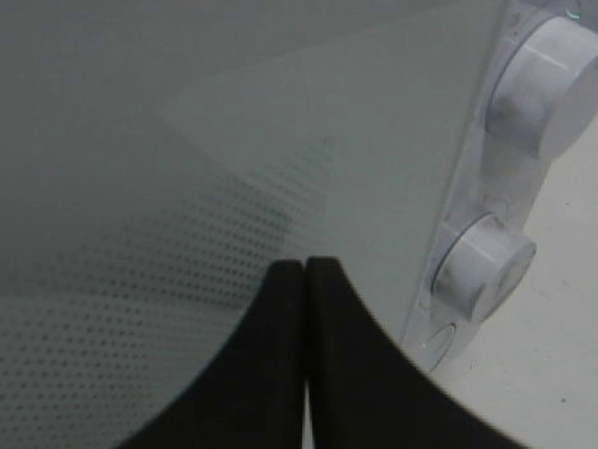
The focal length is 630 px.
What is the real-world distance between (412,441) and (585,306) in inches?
13.07

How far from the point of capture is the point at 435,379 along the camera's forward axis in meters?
0.32

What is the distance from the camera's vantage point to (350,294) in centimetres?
10.3

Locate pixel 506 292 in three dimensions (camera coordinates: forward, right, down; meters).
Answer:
(0.227, 0.074, 0.024)

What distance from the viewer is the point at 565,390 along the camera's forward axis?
0.32 metres

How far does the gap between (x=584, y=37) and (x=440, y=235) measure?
0.07m

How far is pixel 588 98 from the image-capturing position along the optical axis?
167 mm

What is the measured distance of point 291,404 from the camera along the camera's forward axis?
0.07 metres

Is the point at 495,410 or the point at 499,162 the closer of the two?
the point at 499,162

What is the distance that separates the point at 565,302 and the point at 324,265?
0.29 metres

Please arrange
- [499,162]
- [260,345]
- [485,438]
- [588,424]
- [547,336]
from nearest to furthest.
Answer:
[485,438] < [260,345] < [499,162] < [588,424] < [547,336]

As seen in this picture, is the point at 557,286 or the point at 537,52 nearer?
the point at 537,52

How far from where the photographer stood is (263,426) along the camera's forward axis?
69mm

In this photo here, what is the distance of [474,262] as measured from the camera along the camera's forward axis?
8.17 inches

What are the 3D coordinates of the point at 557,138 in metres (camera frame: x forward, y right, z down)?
(0.168, 0.070, -0.023)

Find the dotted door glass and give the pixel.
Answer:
(129,116)

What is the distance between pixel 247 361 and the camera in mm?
84
